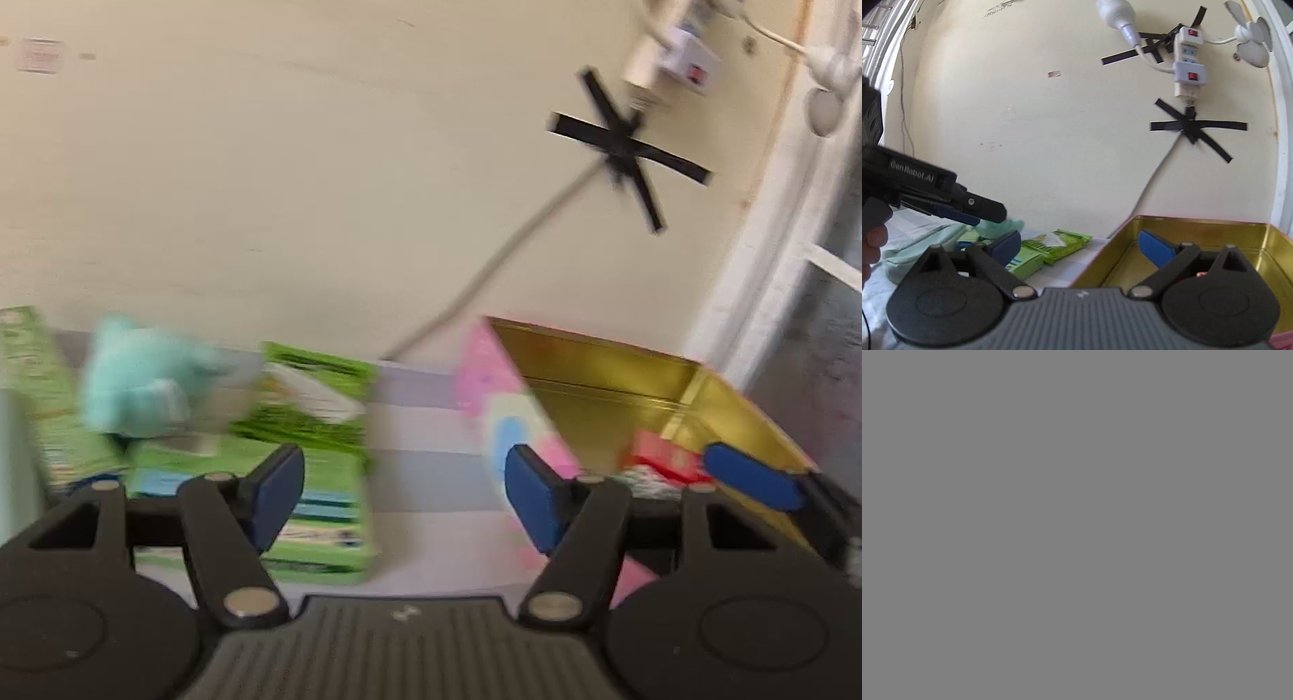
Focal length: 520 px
1. For this image, determine the depth of the teal plush toy seen at (139, 388). No need to be exact. Write numbers in words.
twenty-one centimetres
2. Out of the open tin seen at (615, 373) and the spot at pixel (329, 372), which is closer in?
the spot at pixel (329, 372)
3. Depth check: is the spot at pixel (374, 481) in front of the spot at pixel (305, 249) from the camera's point of view?
yep
4. Next, the distance between the open tin seen at (615, 373) and the small red packet seen at (666, 459). No need to be exact. Write numbers in words.
fourteen centimetres
